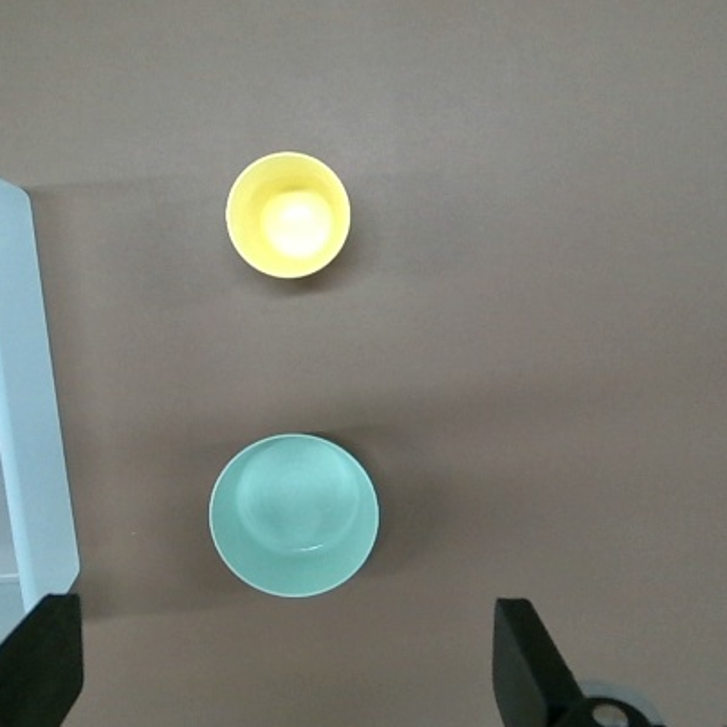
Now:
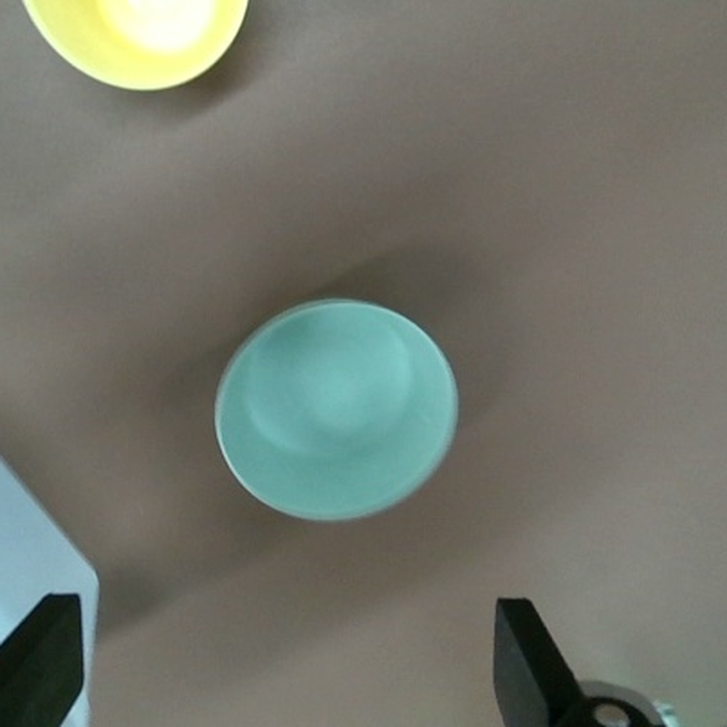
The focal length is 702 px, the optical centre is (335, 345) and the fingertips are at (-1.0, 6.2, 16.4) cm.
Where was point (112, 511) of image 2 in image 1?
[117, 528]
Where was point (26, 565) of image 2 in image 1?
[49, 544]
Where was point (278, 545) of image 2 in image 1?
[225, 599]
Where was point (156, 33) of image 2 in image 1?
[285, 243]
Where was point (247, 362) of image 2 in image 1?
[247, 459]
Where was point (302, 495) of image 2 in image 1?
[251, 568]
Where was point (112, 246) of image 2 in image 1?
[203, 351]
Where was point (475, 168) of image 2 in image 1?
[446, 394]
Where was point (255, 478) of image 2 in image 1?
[223, 544]
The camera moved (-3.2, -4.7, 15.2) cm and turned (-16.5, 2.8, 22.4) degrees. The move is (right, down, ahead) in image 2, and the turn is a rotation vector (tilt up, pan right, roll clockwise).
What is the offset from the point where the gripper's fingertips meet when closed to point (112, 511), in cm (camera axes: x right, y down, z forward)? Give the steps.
Same point in image 1: (117, 528)
Lens distortion: small
Corrected for the turn = (117, 528) rotated by (16.5, -2.8, -22.4) degrees = (136, 401)
Disparity in y = 401 − 511 = -110 px
Pixels from centre = 401 − 345 = 56 px
Depth = (focal length × move down − pixels from centre × move ahead) / disparity = (702 × (-4.7) − 56 × 15.2) / (-110) = (-3299.4 − 851.2) / (-110) = -4150.6 / (-110) = 37.7 cm
Right of the camera ≈ -12.1 cm
Down from the camera ≈ 9.0 cm
From the fingertips = (right, down, depth) − fingertips = (-12.1, 9.0, 37.7) − (-1.0, 6.2, 16.4) = (-11.1, 2.8, 21.3) cm
Between the fingers? no
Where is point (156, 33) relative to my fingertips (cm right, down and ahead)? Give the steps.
Same point in image 1: (285, 243)
Lens distortion: small, but there's too little parallax to triangulate reliably
Depth by eye ≈ 28.9 cm
Right of the camera ≈ -7.5 cm
Down from the camera ≈ -13.0 cm
From the fingertips = (right, down, depth) − fingertips = (-7.5, -13.0, 28.9) − (-1.0, 6.2, 16.4) = (-6.5, -19.2, 12.5) cm
Between the fingers? no
